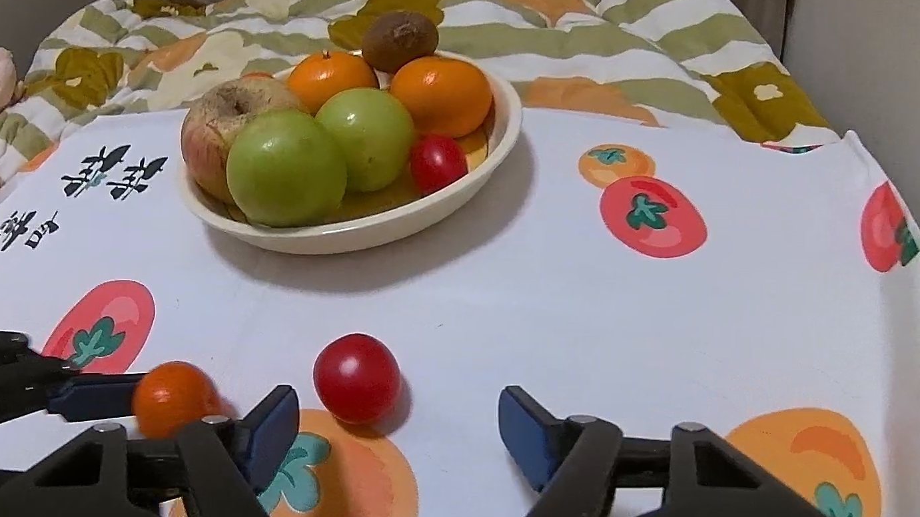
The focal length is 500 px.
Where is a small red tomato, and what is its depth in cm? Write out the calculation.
Position in the image: (355, 372)
Opposite edges: (337, 339), (377, 418)
Size in the image = √((377 − 337)² + (418 − 339)²) = 89 px
Physical size ≈ 3.2 cm
Depth = focal length × physical size / size in the image = 500 × 3.2 / 89 = 18.0 cm
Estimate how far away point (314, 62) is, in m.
0.285
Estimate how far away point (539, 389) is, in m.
0.180
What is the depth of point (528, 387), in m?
0.181
